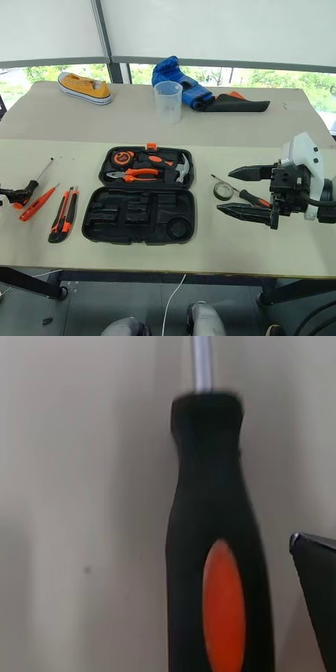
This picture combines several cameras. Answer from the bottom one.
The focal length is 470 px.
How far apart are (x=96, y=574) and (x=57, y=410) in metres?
0.047

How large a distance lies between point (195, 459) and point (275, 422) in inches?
1.16

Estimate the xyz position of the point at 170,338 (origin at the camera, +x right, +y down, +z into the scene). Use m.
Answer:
(0.000, -0.047, 0.136)

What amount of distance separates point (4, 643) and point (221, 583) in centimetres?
5.7

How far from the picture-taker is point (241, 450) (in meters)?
0.132

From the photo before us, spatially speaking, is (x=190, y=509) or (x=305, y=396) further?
(x=305, y=396)

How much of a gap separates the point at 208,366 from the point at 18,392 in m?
0.054

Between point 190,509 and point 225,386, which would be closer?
point 190,509

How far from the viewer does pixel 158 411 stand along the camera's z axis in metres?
0.132

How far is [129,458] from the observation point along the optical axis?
0.422 ft

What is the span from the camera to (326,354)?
13.8cm

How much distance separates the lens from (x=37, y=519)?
0.124 m

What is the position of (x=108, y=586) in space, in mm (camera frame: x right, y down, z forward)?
(-16, 21, 121)

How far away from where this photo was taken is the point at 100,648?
0.384 ft

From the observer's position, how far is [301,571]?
0.112m

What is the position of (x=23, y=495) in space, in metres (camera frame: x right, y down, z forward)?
(-0.039, -0.002, 0.125)

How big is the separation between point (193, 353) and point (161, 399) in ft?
0.053

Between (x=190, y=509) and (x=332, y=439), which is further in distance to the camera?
(x=332, y=439)

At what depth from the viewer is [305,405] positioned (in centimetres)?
13.5

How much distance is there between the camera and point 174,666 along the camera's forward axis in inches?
4.14

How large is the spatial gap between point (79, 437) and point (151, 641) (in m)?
0.058
